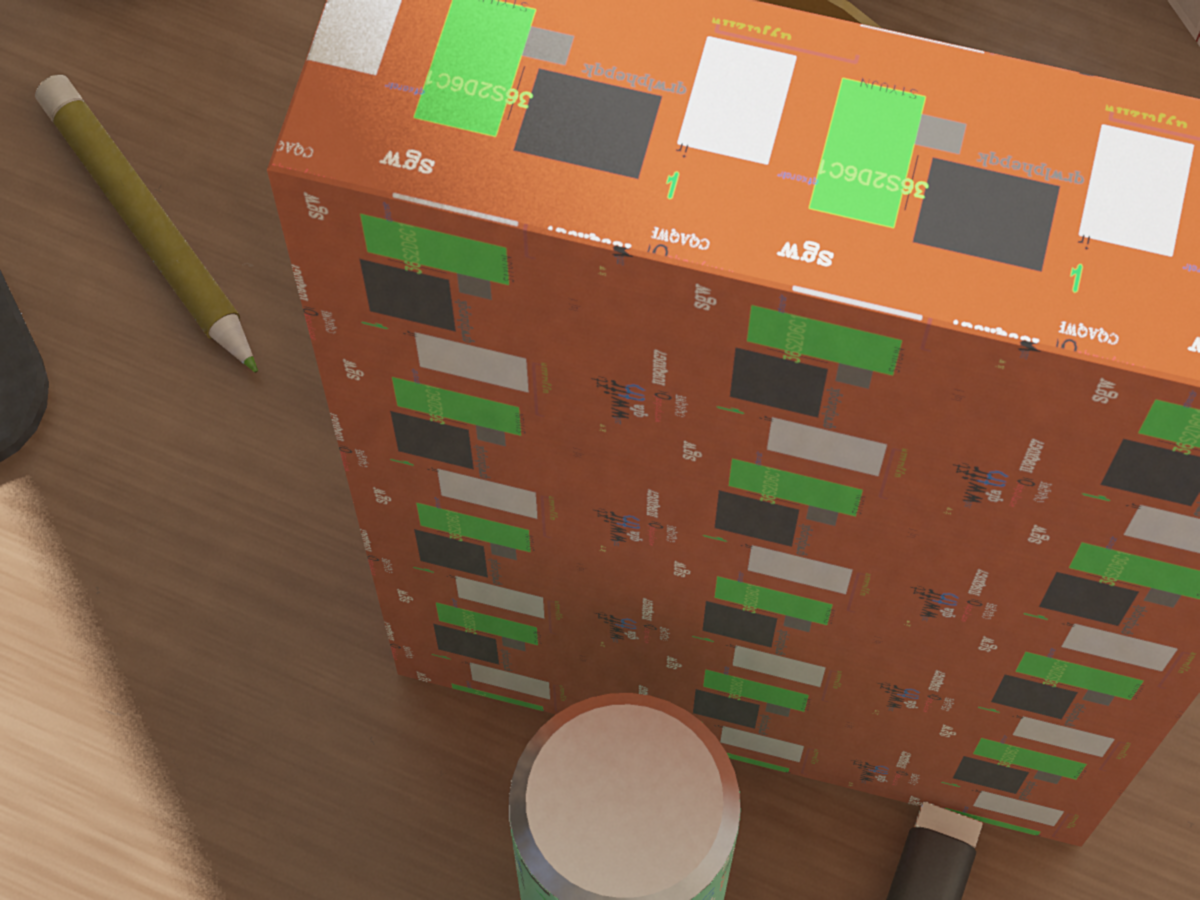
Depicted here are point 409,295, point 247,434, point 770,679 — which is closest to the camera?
point 409,295

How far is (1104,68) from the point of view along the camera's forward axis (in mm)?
794

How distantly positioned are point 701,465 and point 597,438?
0.073 feet

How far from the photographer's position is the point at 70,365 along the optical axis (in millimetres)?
755

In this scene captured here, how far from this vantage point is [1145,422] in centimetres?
44.1

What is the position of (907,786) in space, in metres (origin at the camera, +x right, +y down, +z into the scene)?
(0.085, 0.093, 0.688)

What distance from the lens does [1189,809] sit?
703 millimetres

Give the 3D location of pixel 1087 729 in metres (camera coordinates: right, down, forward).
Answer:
(0.118, 0.068, 0.603)

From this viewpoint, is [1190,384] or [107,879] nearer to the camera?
[1190,384]

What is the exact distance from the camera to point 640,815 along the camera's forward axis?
1.856 ft

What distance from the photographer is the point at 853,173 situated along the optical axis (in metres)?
0.438

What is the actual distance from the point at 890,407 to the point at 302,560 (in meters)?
0.306

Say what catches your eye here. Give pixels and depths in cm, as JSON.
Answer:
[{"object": "marker", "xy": [144, 216], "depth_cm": 76.1}]

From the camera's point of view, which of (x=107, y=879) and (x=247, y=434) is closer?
(x=107, y=879)

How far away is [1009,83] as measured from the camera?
444 millimetres

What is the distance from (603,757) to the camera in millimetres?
571

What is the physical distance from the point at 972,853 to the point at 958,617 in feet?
0.502

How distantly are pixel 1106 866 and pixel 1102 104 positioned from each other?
314 millimetres
